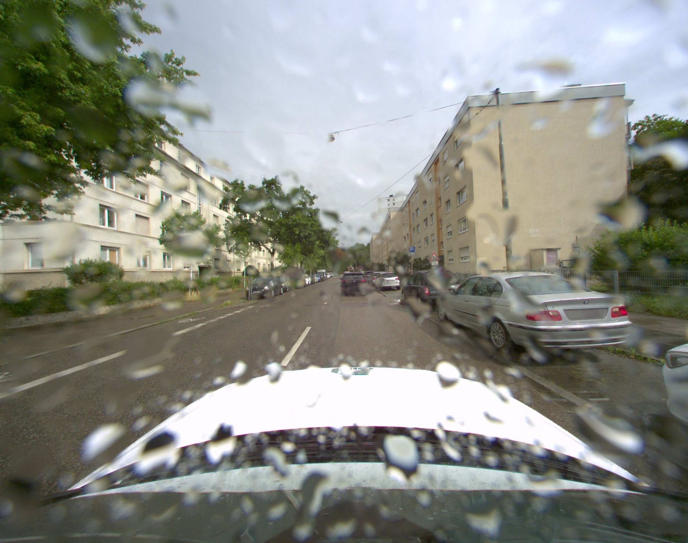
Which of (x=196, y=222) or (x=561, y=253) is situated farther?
(x=561, y=253)

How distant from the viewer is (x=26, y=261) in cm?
1639

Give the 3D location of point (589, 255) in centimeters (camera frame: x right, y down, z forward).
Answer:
(947, -56, 1011)

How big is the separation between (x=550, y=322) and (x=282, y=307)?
9697mm

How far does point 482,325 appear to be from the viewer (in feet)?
17.0

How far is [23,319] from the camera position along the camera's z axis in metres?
8.43

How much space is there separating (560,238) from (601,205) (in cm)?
423

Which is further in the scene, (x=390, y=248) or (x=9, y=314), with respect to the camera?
(x=390, y=248)

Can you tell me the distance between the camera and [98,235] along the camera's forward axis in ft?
60.9

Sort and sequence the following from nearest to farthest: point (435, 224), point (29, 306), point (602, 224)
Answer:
1. point (29, 306)
2. point (602, 224)
3. point (435, 224)

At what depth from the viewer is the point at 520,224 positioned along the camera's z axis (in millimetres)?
21633

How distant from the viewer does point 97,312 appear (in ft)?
36.0

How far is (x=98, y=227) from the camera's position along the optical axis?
18.5 metres

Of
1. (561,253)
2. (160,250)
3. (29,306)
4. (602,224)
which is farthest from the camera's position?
(160,250)

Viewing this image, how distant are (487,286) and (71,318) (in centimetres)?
1442

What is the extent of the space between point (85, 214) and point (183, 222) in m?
8.19

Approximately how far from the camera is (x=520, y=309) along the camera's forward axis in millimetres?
4160

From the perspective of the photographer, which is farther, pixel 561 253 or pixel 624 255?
pixel 561 253

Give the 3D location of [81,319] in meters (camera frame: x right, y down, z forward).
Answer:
(-10.55, 1.92, 10.17)

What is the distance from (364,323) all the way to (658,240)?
33.1 ft

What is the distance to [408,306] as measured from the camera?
10.9 metres

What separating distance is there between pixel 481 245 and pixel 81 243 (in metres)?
29.6

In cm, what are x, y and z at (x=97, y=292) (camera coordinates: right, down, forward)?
(-1069, 94, 1096)
